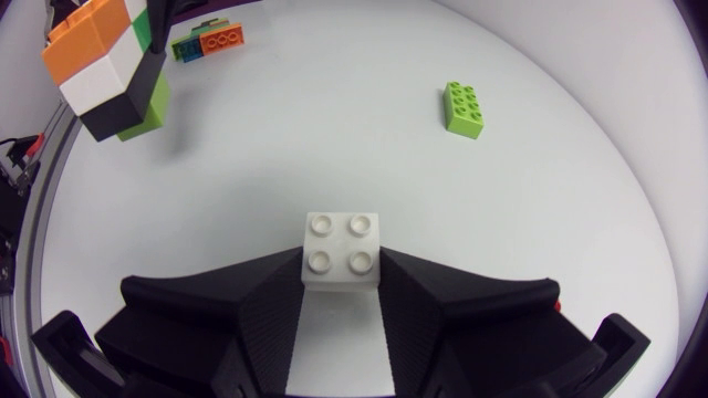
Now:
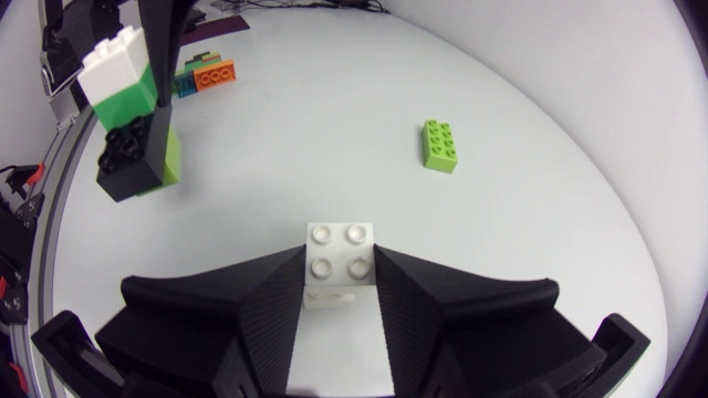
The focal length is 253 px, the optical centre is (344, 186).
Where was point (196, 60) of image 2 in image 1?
[204, 26]
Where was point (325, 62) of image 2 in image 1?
[340, 27]
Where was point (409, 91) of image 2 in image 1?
[429, 56]
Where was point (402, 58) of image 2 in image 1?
[421, 27]
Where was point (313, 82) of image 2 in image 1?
[326, 44]
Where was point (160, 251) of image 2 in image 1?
[145, 215]
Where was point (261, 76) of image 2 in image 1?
[271, 40]
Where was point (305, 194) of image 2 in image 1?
[309, 152]
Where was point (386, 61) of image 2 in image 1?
[405, 28]
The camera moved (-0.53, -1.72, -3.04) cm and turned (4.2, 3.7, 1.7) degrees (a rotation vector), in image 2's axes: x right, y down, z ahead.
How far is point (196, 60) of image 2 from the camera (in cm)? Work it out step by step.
Match in image 1: (204, 26)
Lens distortion: too large to triangulate
Depth ≈ 32.7 cm
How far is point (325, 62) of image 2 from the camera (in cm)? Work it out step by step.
Match in image 1: (340, 27)
Lens distortion: too large to triangulate
Depth ≈ 39.7 cm
